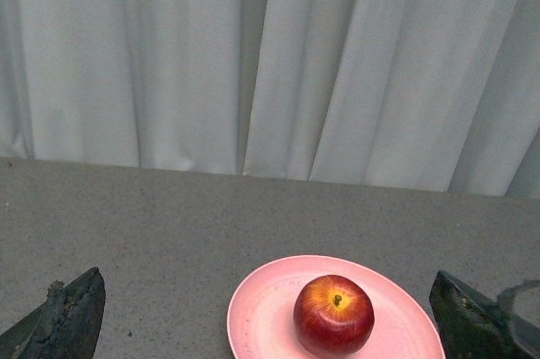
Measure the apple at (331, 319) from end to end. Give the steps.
True span ≈ 8.3 cm
Endpoints: (314, 354), (351, 281)
Span in pixels = sqrt((351 - 314)^2 + (354 - 281)^2) = 82 px
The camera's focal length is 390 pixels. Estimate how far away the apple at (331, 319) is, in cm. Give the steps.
Distance from the camera = focal length * true span / span in pixels = 390 * 8.3 / 82 = 39.5 cm
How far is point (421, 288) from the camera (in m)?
0.52
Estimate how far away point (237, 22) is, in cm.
61.0
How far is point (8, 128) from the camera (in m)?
0.75
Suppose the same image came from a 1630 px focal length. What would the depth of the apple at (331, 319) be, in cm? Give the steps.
Distance from the camera = focal length * true span / span in pixels = 1630 * 8.3 / 82 = 165.0 cm
